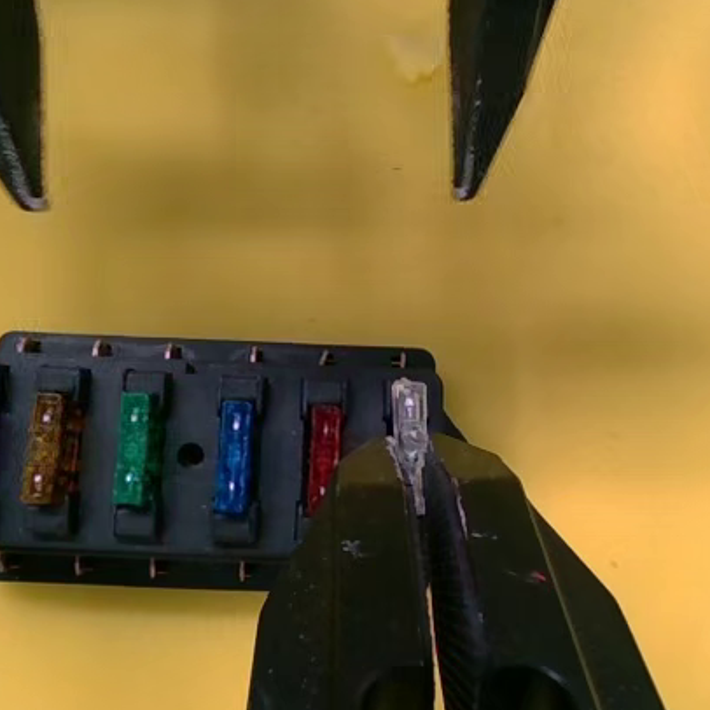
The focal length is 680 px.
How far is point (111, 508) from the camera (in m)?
0.121
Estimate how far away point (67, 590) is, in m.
0.141
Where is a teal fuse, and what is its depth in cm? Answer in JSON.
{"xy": [140, 427], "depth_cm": 12.0}
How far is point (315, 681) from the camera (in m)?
0.057
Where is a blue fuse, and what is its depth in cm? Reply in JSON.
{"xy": [236, 413], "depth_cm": 12.1}
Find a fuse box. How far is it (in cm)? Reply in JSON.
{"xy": [105, 460], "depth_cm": 12.2}
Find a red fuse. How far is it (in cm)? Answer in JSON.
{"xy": [326, 418], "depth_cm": 12.5}
